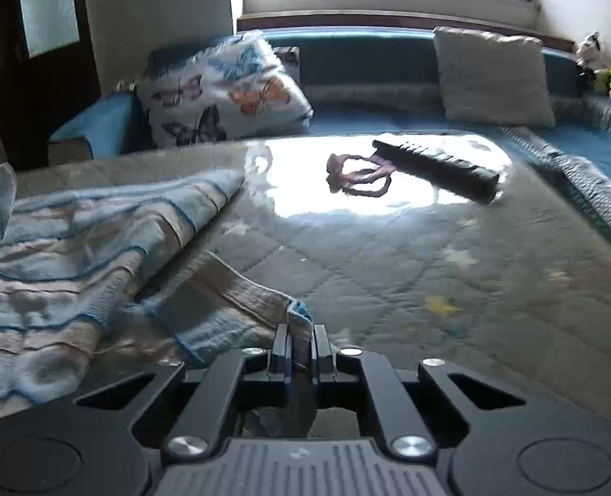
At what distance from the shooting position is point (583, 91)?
1563 mm

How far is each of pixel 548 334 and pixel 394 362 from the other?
117mm

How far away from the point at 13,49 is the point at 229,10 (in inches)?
61.13

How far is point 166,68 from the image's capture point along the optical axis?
147.5cm

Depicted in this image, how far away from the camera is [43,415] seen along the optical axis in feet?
0.19

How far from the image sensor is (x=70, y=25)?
179.9 cm

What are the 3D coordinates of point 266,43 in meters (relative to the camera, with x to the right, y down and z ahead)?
(-0.168, -0.900, 1.513)

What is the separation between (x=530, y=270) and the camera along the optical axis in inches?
11.02

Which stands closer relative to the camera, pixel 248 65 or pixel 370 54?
pixel 248 65

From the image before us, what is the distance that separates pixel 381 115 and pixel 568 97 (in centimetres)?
110.0

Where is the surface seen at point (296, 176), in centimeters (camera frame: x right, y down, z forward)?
(-1.0, -7.9, 42.3)

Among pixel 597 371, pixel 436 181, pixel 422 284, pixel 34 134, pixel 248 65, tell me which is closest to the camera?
pixel 597 371

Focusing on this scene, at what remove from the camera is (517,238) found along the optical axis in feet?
1.03

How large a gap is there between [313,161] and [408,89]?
148.1 cm

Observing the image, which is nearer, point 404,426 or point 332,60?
point 404,426

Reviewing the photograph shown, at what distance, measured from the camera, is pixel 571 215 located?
34.3 cm

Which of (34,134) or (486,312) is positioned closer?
(486,312)

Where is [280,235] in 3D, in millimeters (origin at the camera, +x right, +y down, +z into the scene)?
(-21, -10, 333)

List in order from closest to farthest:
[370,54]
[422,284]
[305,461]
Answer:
1. [305,461]
2. [422,284]
3. [370,54]

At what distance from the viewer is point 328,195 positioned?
1.265 ft

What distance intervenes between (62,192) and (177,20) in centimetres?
160.3

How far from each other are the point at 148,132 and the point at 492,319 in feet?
4.89

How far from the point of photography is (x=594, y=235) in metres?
0.31
